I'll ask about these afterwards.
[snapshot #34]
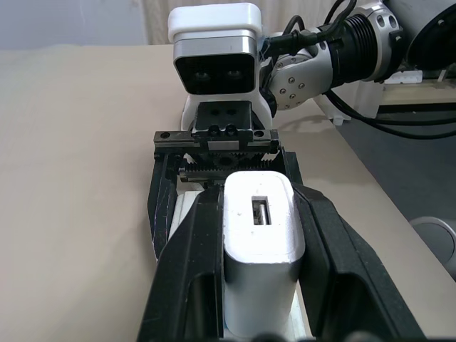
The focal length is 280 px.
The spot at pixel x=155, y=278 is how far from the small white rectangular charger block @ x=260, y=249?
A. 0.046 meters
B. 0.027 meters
B. 0.027 meters
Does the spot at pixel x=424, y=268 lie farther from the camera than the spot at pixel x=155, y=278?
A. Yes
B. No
A. Yes
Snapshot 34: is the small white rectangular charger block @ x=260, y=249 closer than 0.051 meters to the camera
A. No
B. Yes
A. No
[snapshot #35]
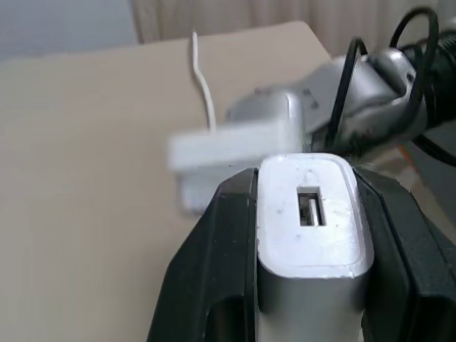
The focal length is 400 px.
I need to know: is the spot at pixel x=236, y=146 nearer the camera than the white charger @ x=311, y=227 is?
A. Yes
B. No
B. No
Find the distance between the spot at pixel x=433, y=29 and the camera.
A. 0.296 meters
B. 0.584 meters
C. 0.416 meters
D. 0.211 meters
D. 0.211 meters
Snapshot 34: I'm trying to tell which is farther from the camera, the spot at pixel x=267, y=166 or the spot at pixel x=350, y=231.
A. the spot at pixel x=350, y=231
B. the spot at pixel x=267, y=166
B. the spot at pixel x=267, y=166
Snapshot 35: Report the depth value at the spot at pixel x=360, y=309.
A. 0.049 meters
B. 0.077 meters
B. 0.077 meters
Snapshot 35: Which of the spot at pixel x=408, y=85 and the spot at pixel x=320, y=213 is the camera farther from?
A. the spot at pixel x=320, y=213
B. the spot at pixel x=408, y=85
B. the spot at pixel x=408, y=85
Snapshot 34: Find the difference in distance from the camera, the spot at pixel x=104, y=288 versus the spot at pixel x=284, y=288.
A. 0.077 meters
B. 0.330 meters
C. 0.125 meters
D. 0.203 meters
A. 0.077 meters
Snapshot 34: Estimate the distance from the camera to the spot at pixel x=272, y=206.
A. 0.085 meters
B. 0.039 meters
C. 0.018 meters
A. 0.085 meters
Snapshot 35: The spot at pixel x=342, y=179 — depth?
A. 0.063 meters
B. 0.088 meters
B. 0.088 meters
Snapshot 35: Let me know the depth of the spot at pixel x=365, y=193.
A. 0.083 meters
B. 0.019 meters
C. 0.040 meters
A. 0.083 meters
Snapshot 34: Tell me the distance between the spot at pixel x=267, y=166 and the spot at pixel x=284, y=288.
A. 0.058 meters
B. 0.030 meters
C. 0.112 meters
C. 0.112 meters
